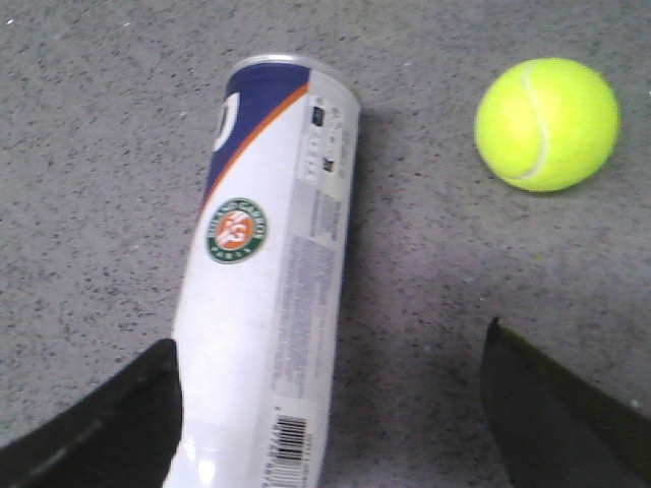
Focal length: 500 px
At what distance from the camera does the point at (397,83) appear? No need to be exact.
~32 cm

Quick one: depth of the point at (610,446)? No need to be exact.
~7 cm

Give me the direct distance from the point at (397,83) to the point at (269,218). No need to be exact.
~16 cm

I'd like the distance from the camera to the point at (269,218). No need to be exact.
~21 cm

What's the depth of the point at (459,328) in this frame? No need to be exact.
~26 cm

